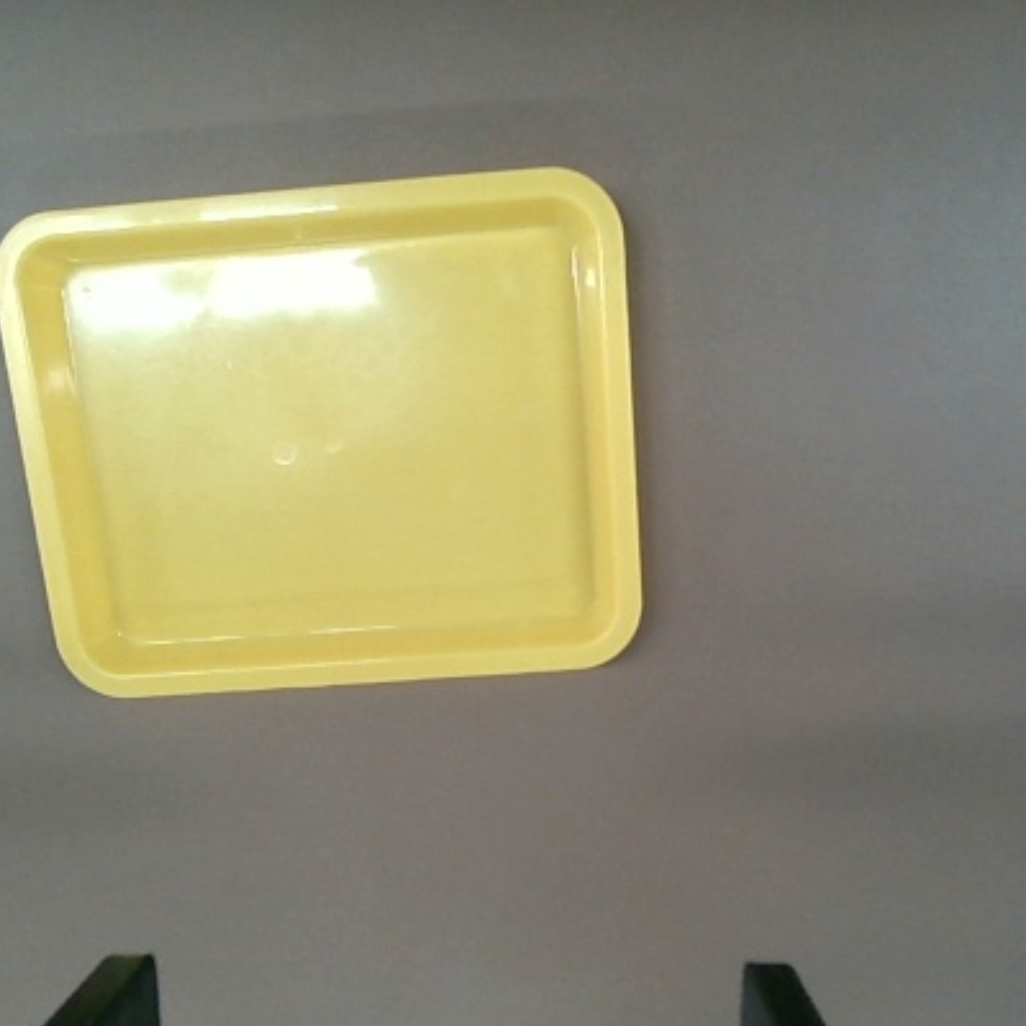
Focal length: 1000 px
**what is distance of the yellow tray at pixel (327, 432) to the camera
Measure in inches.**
Around 22.2 in

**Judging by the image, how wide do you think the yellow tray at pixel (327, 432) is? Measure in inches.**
Around 13.3 in

